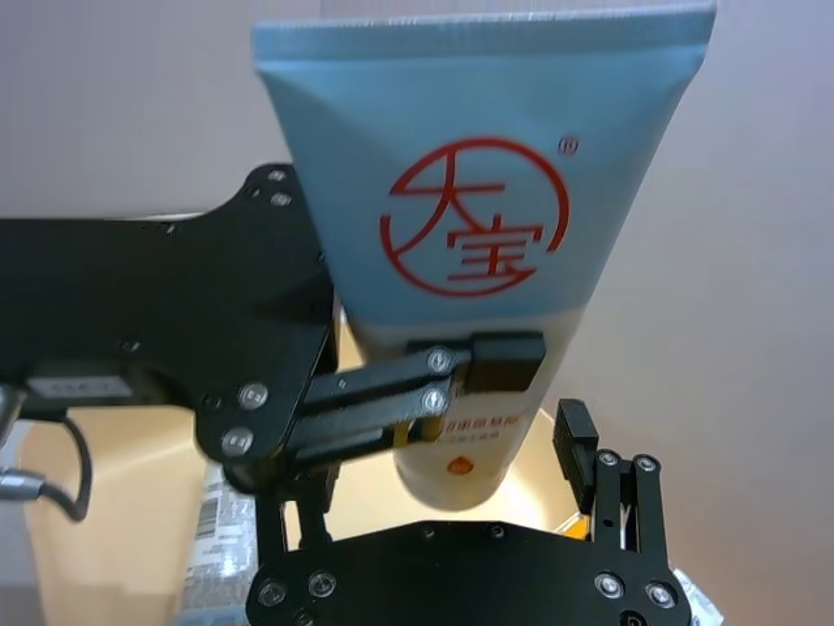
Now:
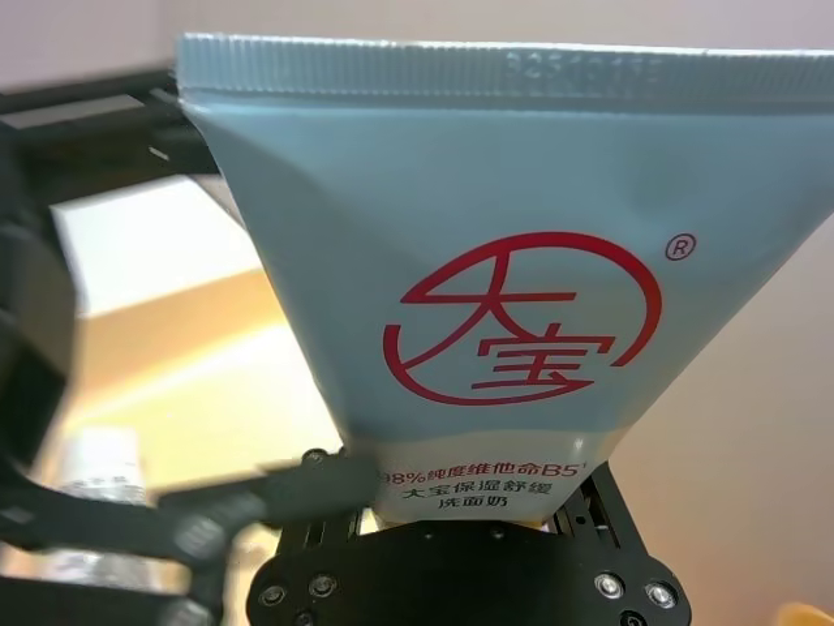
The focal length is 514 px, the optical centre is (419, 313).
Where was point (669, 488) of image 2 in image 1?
[789, 568]
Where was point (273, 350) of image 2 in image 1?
hidden
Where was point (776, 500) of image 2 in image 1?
out of view
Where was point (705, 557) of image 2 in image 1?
out of view
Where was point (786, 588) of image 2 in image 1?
out of view
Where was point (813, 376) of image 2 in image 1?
out of view
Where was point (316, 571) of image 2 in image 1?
on the gripper
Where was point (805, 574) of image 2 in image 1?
out of view
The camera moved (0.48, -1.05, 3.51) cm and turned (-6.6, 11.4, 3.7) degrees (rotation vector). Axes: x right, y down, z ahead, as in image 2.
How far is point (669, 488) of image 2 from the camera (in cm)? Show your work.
Match in image 1: (789, 568)
Lens distortion: small
With the camera's turn undone = (789, 568) rotated by (6.6, -11.4, -3.7) degrees = (651, 458)
Disparity in y = 458 − 488 = -30 px
Pixels from centre = 458 − 313 = 145 px
Depth = (focal length × move down − pixels from centre × move ahead) ÷ disparity = (514 × (-1.05) − 145 × 3.51) ÷ (-30) = (-539.7 − 508.95) ÷ (-30) = -1048.65 ÷ (-30) = 35.0 cm
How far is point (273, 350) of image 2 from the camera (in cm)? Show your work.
Match in image 1: hidden, so can't triangulate
Estimated depth ≈ 47.2 cm
